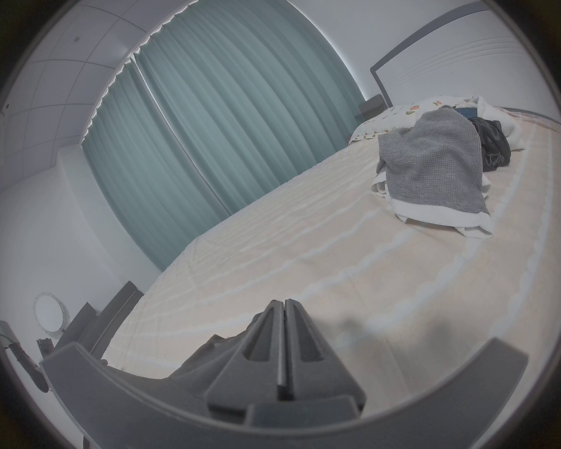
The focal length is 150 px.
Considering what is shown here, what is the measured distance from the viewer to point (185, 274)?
0.57m

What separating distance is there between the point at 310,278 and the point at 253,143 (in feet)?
4.42

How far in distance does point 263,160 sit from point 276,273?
1254 millimetres

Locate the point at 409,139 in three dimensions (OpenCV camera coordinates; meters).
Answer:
(0.197, -0.129, 0.169)

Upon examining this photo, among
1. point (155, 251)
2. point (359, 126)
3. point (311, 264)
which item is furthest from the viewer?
point (155, 251)

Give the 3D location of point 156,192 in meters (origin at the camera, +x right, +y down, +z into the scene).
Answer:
(-1.478, -0.379, 1.470)

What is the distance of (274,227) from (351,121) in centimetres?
140.8

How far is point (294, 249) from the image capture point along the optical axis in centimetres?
29.0

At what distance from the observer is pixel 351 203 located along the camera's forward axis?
0.31 metres

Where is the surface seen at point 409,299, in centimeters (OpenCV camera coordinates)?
(12.0, 7.0, 10.6)

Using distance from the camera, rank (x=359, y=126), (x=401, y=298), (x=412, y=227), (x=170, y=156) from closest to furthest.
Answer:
1. (x=401, y=298)
2. (x=412, y=227)
3. (x=359, y=126)
4. (x=170, y=156)

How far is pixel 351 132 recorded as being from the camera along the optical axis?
1229 mm

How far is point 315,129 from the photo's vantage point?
3.944 feet

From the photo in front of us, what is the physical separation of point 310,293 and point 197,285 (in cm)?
36.7

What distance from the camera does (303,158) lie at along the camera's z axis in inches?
51.03

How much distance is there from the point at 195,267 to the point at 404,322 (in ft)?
2.17

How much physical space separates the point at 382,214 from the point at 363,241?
66 mm

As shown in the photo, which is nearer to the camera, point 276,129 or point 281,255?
point 281,255

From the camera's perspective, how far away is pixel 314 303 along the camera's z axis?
6.60 inches

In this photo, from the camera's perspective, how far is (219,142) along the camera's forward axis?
1.24m

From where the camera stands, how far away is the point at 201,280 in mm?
418

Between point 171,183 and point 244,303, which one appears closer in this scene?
point 244,303

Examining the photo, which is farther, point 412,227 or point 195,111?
point 195,111
